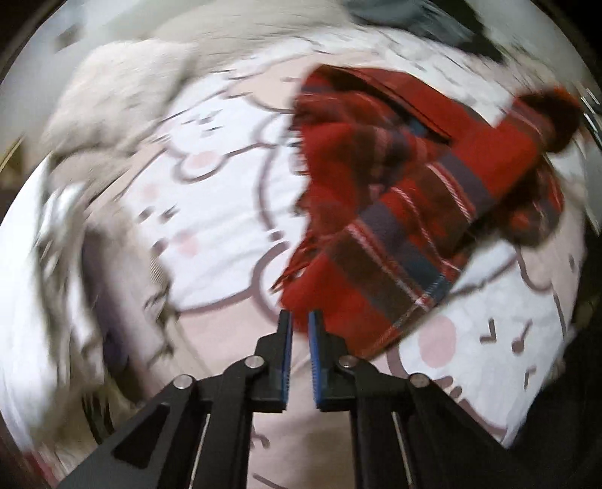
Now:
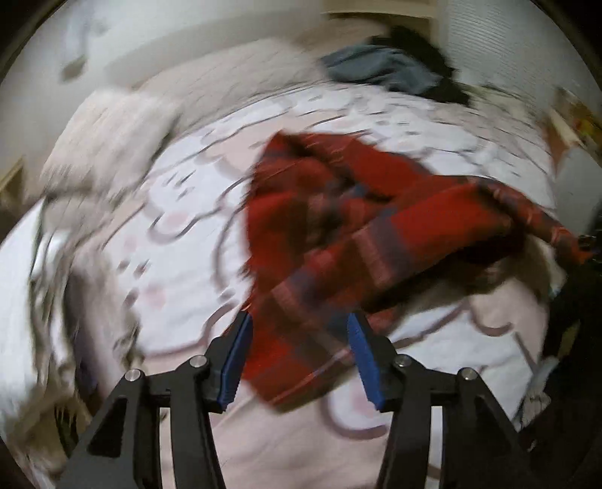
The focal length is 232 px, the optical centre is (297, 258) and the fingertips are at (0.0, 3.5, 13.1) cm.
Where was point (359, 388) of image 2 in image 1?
[428, 335]
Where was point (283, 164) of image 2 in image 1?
[332, 95]
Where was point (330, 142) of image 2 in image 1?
[381, 76]
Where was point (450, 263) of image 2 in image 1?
[505, 212]
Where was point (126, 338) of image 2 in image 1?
[159, 296]
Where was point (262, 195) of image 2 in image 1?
[319, 124]
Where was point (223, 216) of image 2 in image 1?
[262, 151]
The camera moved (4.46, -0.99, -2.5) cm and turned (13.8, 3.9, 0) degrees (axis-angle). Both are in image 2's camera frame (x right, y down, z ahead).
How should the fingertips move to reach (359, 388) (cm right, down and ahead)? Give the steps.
Same point in image 1: (428, 335)
Lens distortion: too large to triangulate
Depth ~ 17.9 cm
Right of the camera ~ 5.6 cm
Down from the camera ~ 11.7 cm
From the fingertips = (right, down, depth) - fingertips = (5.6, 11.7, 17.9) - (0.0, 3.5, 13.1) = (5.6, 8.2, 4.8) cm
Would closing now pinch that exact spot? no
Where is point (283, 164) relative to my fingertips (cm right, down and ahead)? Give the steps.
Same point in image 1: (332, 95)
Lens distortion: too large to triangulate
Depth ~ 28.4 cm
Right of the camera ~ -1.8 cm
Down from the camera ~ -12.2 cm
From the fingertips = (right, down, depth) - fingertips = (-1.8, -12.2, 28.4) - (0.0, 3.5, 13.1) = (-1.8, -15.7, 15.3) cm
Would closing now pinch that exact spot? no
